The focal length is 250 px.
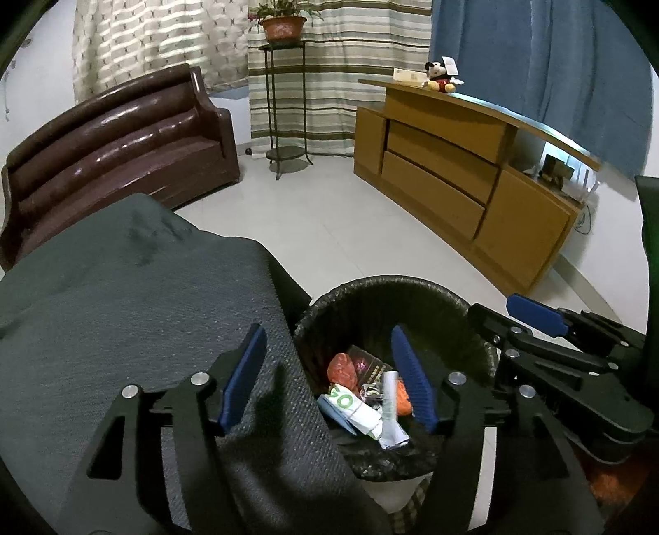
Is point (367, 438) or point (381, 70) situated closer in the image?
point (367, 438)

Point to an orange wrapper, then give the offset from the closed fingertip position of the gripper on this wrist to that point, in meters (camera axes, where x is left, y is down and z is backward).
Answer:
[343, 368], offset (-0.017, 0.102, -0.192)

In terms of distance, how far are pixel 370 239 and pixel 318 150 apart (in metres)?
1.07

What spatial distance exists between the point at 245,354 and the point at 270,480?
0.227ft

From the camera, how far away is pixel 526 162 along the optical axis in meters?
0.70

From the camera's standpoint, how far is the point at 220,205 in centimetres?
139.5

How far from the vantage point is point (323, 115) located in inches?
64.86

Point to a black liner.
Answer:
(383, 288)

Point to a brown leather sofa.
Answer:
[120, 140]

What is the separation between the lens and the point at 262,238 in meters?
1.18

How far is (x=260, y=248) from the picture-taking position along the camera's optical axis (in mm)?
211

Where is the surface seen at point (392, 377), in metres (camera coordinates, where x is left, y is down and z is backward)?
(-0.083, 0.149, -0.310)

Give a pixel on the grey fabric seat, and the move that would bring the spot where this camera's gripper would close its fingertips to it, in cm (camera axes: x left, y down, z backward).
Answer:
[123,296], offset (17.8, -0.9, -3.3)

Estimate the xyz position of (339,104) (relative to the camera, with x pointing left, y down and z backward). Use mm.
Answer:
(-66, -1186, -1587)

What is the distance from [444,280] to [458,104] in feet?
2.30

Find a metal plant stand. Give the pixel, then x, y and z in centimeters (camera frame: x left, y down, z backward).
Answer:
(286, 154), at (30.6, -78.1, -162.8)

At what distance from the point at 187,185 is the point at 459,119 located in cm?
149.5

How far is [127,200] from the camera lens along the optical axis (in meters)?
0.33

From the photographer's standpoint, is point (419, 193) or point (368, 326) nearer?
point (368, 326)

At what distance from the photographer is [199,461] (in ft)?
0.13

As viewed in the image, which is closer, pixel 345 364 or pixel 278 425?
pixel 278 425

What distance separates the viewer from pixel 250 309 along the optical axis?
0.531ft

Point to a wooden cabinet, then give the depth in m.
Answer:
(453, 173), 0.924 m
